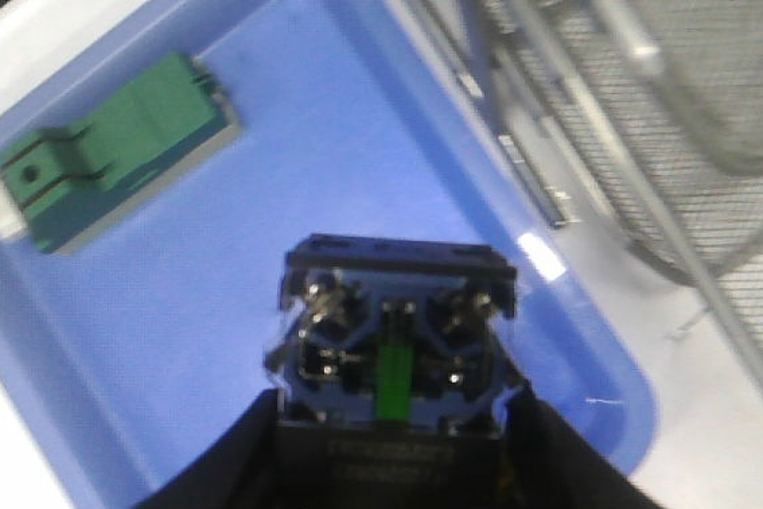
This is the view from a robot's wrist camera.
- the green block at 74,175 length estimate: 0.11 metres
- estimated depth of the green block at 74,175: 0.32 metres
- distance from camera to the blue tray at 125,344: 0.36 metres
